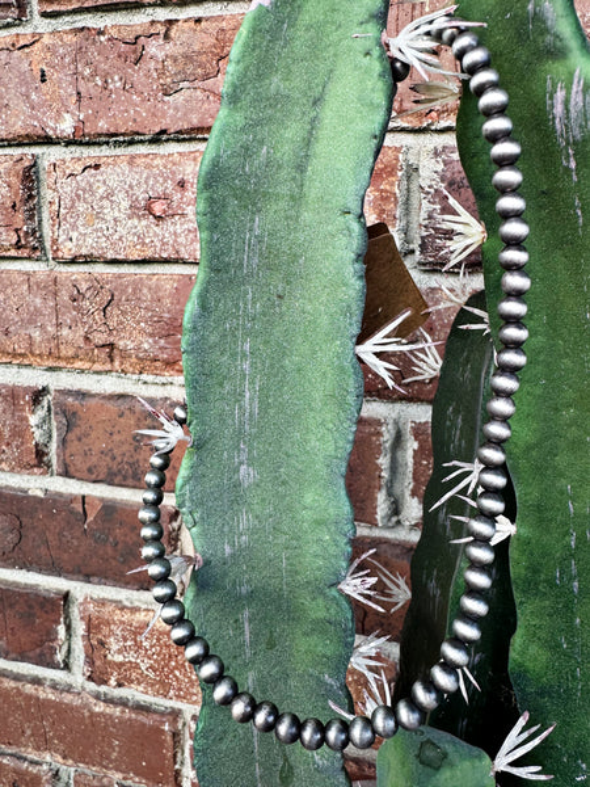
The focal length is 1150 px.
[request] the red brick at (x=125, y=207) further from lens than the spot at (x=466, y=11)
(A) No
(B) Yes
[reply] B
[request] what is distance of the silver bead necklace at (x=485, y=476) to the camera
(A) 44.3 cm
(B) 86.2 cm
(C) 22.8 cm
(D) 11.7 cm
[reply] A
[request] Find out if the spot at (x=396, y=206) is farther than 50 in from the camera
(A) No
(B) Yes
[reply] A
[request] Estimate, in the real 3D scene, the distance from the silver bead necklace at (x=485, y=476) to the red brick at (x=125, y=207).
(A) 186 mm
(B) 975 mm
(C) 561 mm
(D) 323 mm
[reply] D
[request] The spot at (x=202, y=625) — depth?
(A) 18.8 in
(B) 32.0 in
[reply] A
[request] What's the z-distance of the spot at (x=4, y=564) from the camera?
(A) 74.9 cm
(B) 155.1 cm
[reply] A
